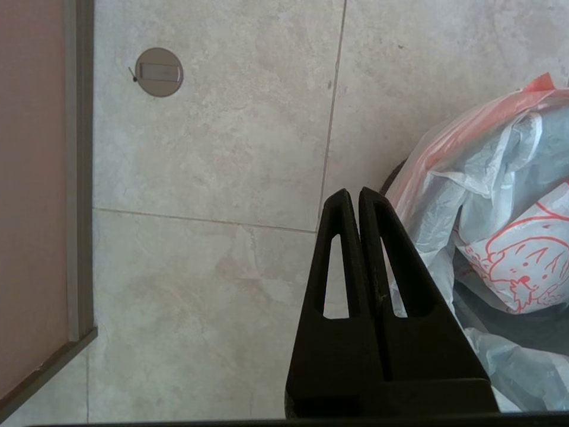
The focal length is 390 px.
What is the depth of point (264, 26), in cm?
48.9
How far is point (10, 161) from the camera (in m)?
0.37
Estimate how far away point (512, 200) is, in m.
0.28
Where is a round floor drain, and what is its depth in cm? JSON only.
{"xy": [159, 73], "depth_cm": 49.0}
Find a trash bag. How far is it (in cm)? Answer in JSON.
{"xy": [546, 197], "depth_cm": 27.2}
